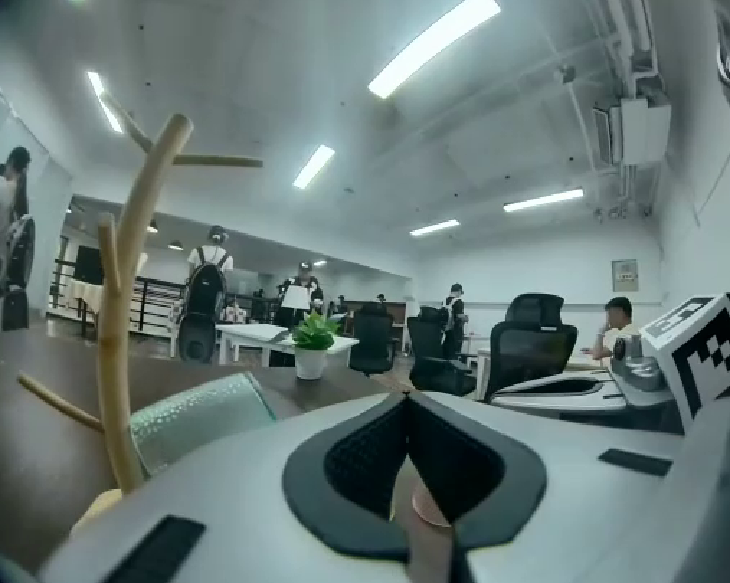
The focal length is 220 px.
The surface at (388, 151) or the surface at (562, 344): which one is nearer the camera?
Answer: the surface at (562, 344)
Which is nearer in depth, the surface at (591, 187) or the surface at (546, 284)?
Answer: the surface at (591, 187)
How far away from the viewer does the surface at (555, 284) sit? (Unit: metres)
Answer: 3.20 m
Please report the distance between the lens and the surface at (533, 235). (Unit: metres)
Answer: 3.64 m
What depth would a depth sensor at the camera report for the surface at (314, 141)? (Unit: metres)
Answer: 3.19 m
